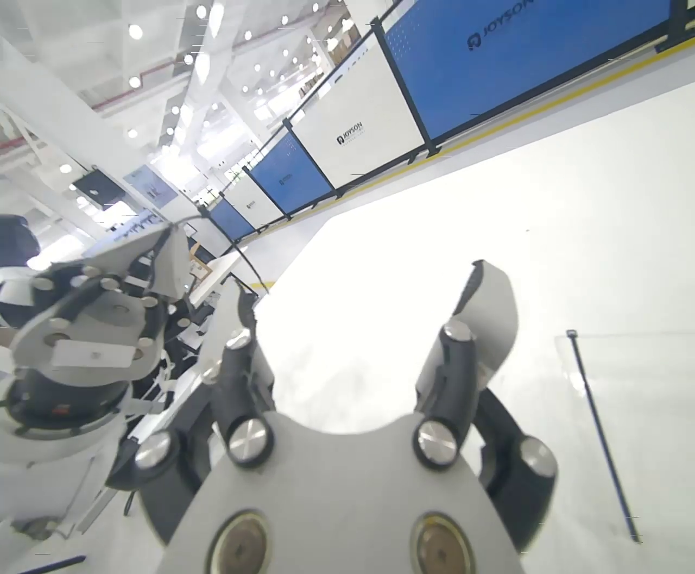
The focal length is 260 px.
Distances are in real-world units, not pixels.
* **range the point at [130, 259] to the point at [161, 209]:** 5.12m
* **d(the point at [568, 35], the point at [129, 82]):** 6.99m
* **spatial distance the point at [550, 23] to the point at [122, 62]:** 6.92m
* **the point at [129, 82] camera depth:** 4.74m
